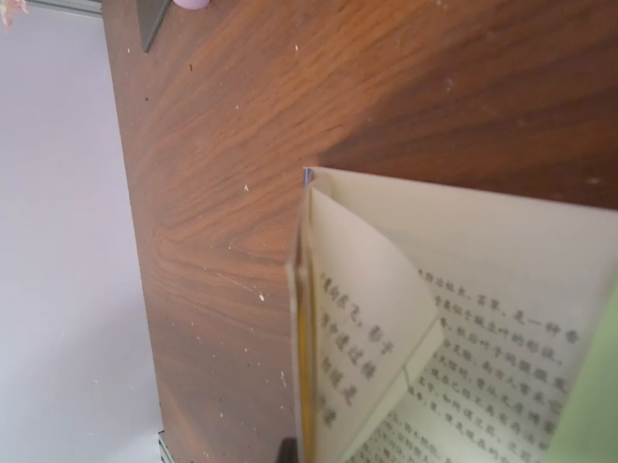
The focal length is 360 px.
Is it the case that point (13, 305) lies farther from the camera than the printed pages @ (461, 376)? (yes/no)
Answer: yes
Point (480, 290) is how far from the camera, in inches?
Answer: 4 in
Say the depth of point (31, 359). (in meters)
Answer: 0.54 m
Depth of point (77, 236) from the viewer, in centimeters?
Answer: 59 cm
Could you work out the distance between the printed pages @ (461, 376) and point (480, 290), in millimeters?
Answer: 28 mm
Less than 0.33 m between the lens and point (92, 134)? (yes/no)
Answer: no
